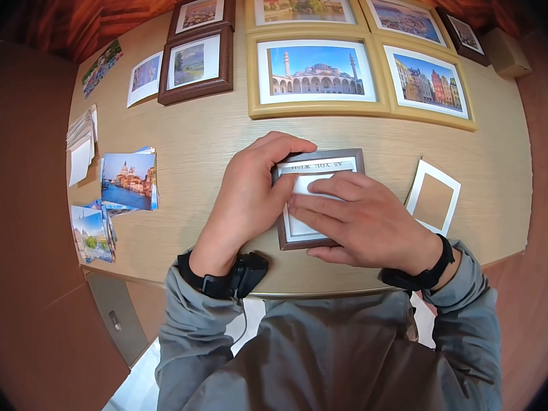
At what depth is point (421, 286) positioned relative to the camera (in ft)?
0.702

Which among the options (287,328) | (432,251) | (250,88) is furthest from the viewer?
(287,328)

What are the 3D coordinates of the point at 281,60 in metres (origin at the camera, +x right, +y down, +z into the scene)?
(0.012, -0.209, 0.254)

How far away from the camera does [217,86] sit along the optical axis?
252 millimetres

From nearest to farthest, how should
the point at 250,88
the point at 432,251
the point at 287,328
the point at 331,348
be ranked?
the point at 432,251, the point at 331,348, the point at 250,88, the point at 287,328

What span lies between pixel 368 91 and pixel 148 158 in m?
0.354

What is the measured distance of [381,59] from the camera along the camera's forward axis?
0.742 ft

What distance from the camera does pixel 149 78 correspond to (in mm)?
268

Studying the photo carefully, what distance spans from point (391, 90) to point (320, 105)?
4.42 inches

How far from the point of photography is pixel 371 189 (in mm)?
216

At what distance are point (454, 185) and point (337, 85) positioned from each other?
0.796 ft

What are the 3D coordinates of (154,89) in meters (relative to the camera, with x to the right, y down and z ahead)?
(-0.193, -0.190, 0.263)

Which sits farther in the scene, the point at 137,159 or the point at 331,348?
the point at 137,159

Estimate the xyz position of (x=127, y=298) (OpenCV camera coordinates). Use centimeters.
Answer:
(-50.5, 31.9, 54.7)

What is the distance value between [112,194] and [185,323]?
270mm

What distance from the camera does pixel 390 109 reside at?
0.237 metres

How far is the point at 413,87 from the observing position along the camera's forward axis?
9.26 inches

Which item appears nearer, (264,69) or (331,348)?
(331,348)

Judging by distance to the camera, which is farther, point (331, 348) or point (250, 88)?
point (250, 88)

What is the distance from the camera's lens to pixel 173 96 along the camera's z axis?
0.262 m

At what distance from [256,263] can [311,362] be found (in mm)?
152

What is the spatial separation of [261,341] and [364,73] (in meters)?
0.440

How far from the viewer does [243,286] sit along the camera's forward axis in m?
0.260
